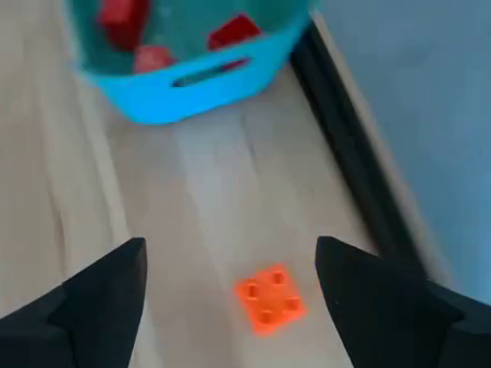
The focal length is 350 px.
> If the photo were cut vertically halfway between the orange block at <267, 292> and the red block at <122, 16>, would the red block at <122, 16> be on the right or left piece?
left
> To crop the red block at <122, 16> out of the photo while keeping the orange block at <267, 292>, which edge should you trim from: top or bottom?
top
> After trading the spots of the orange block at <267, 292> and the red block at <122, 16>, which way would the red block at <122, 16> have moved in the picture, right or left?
right
